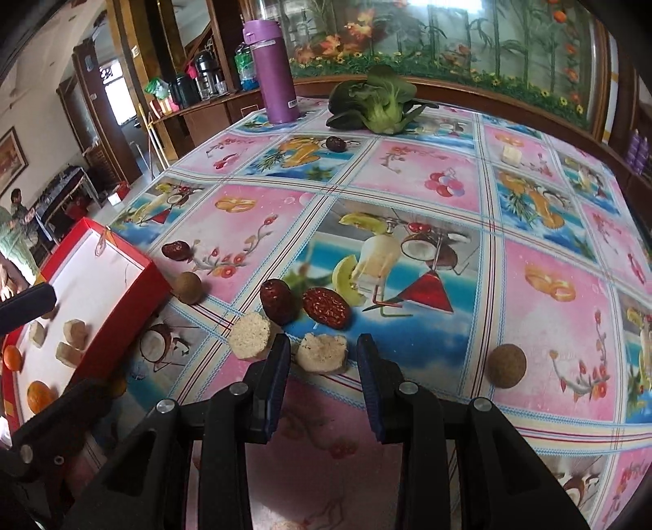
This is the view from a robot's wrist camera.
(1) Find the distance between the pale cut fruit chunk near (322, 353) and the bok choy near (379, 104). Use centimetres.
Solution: 30.8 centimetres
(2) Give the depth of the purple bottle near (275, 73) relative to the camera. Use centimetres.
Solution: 33.1 centimetres
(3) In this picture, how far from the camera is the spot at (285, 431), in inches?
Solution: 4.1 inches
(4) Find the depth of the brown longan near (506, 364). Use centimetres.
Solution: 9.3 centimetres
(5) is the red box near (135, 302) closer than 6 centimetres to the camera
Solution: No
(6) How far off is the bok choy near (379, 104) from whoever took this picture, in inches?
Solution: 10.5 inches
